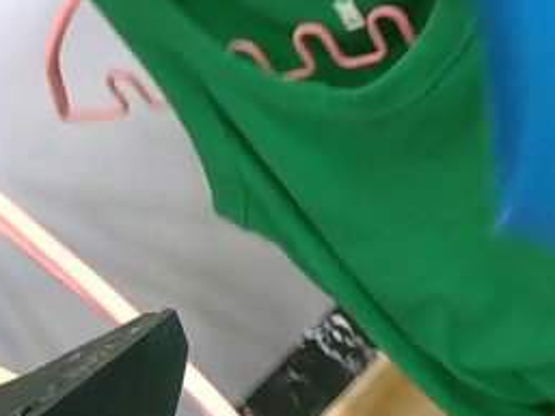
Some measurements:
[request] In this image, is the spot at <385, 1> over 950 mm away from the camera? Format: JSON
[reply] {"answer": false}
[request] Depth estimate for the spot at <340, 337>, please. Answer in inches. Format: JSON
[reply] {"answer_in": 34.8}
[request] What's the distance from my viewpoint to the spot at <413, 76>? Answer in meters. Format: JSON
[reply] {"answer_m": 0.447}
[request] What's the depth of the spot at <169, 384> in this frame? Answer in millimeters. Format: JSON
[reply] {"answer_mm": 149}
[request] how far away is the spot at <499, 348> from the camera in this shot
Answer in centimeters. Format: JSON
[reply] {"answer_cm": 57.5}
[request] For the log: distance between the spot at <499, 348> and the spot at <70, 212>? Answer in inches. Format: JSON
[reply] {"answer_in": 14.5}
